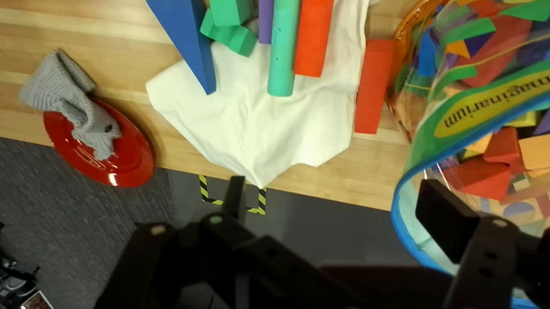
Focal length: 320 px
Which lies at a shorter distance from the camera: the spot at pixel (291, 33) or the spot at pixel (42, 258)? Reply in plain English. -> The closer one is the spot at pixel (291, 33).
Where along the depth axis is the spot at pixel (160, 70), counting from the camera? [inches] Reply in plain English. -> 22.5 inches or so.
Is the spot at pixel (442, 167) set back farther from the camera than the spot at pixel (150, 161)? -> no
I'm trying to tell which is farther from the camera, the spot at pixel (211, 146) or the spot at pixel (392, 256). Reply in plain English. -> The spot at pixel (392, 256) sits farther back.
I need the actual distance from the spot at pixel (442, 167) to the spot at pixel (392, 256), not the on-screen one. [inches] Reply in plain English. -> I get 83.2 inches.
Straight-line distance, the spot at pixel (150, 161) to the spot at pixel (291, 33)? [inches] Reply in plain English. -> Roughly 17.5 inches.
